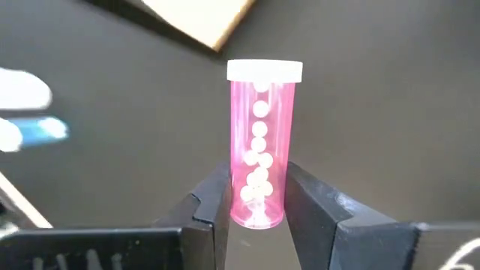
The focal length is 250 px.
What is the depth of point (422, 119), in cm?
20.4
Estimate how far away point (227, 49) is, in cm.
23.3
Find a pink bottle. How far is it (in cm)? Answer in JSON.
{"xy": [264, 79], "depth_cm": 8.2}
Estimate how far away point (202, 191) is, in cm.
7.8
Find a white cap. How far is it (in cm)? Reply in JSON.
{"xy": [280, 71], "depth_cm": 8.1}
